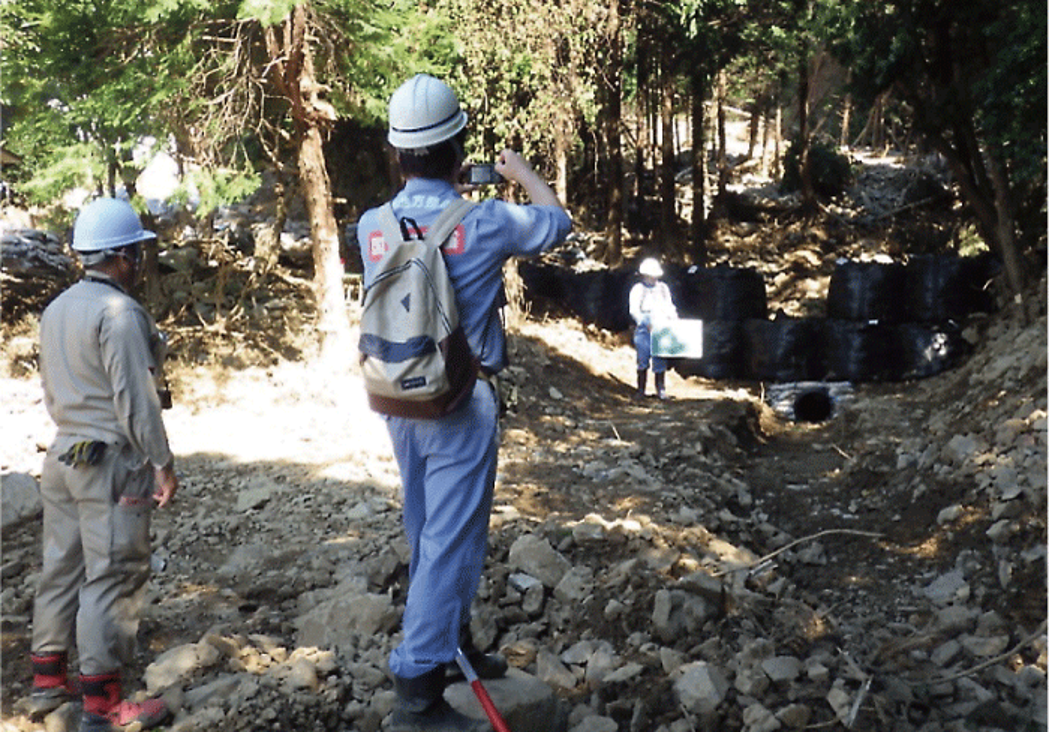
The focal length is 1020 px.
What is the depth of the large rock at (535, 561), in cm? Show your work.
Opposite edges: (511, 544), (566, 572)
Real span ~ 29.0 cm
Apparent span = sqrt((566 - 511)**2 + (572 - 544)**2) = 62 px
Distance from the camera = focal length * real span / apparent span = 1020 * 29.0 / 62 = 477.1 cm
